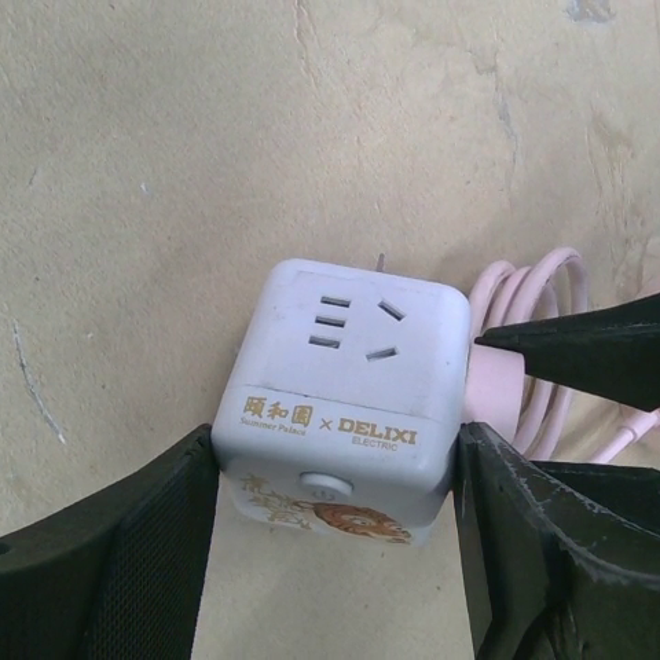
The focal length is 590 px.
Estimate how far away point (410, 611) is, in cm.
23.3
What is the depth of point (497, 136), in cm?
24.7
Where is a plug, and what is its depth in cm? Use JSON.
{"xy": [336, 425], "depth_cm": 13.2}
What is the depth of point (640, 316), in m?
0.15
